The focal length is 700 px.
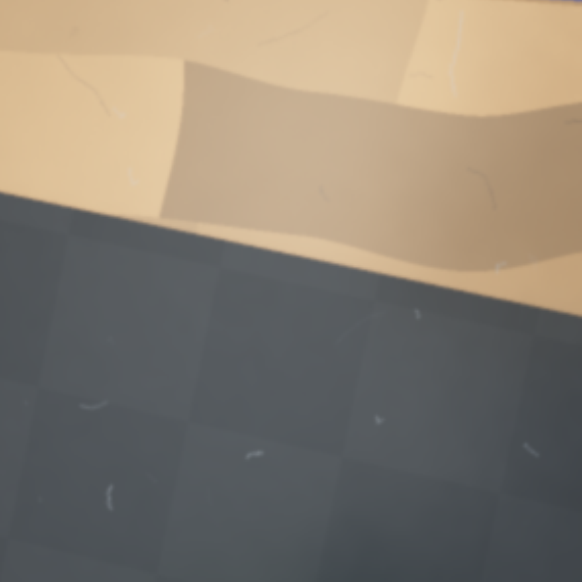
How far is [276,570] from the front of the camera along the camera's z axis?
19.2 centimetres

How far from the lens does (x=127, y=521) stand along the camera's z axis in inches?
7.84

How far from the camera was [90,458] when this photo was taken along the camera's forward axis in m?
0.200

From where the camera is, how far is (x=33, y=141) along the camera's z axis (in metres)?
0.196

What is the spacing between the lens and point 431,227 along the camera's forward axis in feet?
0.585

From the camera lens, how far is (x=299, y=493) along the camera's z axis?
0.622 feet

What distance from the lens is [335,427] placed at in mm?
186

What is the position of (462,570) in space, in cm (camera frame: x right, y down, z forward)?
(4.5, 7.3, 18.3)

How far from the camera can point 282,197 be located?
18.5cm

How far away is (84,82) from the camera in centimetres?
19.2
